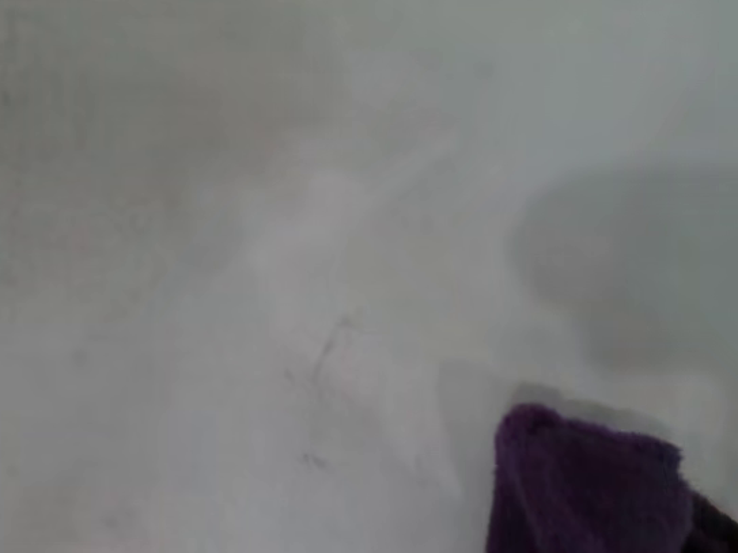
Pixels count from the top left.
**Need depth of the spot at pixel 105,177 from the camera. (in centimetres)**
24.8 centimetres

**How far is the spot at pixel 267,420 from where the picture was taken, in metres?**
0.244 metres

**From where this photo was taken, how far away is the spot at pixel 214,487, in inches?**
9.5 inches

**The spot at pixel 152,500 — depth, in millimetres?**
239 millimetres

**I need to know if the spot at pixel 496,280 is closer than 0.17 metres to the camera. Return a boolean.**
false

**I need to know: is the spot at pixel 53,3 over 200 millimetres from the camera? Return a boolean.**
true

